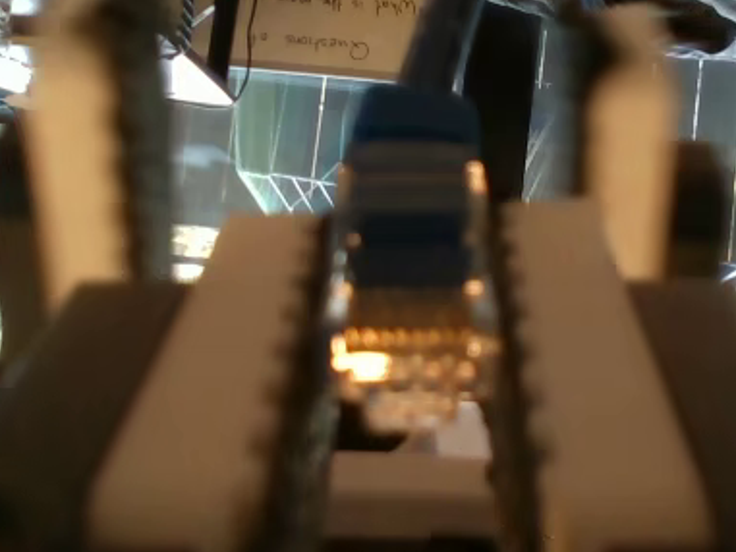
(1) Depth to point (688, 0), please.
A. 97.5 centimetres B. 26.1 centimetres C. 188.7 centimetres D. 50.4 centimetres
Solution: C
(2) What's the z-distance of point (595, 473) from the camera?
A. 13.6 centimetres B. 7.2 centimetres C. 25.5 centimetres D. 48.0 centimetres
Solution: B
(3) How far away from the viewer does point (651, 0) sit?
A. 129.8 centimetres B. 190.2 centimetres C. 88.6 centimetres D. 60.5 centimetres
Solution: B
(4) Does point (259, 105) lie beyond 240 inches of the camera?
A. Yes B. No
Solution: B
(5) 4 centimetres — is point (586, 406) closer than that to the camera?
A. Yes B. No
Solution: B
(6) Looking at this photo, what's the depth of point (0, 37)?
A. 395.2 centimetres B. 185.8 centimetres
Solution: B
